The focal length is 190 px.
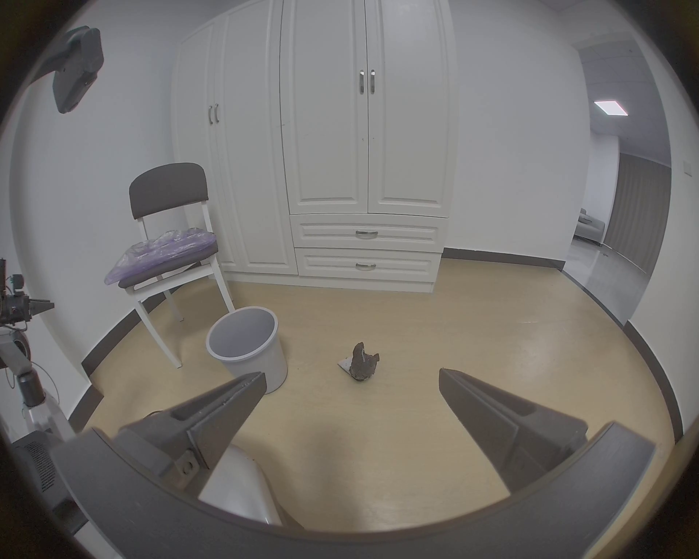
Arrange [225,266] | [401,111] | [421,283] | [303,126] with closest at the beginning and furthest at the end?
[401,111] → [303,126] → [421,283] → [225,266]

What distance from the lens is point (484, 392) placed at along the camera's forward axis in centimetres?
5.8

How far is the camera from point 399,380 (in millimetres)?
611

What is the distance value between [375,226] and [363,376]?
0.666 meters

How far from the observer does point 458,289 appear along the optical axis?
3.598 feet

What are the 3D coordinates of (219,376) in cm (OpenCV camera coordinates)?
(-50.6, 37.5, 59.5)

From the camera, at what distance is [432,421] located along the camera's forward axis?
46.9cm

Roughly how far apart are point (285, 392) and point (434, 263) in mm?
904

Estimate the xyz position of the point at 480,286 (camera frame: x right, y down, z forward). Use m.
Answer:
(0.881, 0.039, 1.112)

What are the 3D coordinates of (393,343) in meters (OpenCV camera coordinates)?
(0.188, 0.262, 0.760)

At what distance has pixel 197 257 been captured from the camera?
528mm

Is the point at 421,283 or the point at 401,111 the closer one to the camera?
the point at 401,111

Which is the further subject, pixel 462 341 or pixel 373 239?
pixel 373 239

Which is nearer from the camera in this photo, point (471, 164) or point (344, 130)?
point (344, 130)

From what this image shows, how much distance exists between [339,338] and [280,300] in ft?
1.478

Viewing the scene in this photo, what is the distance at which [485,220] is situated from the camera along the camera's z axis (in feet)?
4.214

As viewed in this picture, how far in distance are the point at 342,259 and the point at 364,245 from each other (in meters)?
0.149

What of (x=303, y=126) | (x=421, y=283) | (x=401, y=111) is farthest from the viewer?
(x=421, y=283)

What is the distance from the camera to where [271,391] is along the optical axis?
22.07 inches

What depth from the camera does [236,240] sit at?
3.395 feet

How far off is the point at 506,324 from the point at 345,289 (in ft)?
3.039

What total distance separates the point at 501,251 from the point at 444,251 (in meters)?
0.546

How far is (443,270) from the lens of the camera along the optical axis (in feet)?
4.304
